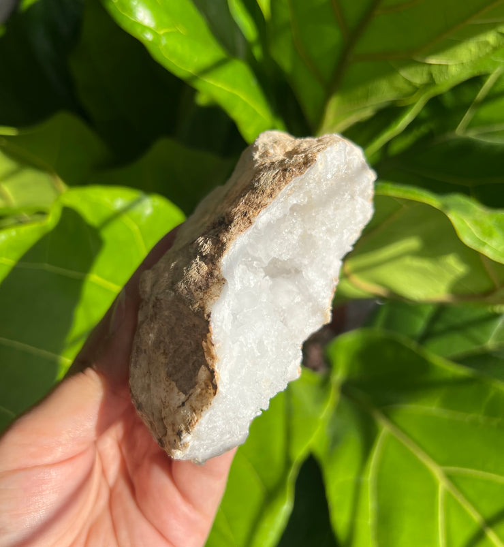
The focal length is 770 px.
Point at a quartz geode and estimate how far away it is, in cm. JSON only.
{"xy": [246, 289], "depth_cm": 22.2}
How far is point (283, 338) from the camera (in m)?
0.231
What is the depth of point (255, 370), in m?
0.227
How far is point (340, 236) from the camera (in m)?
0.236
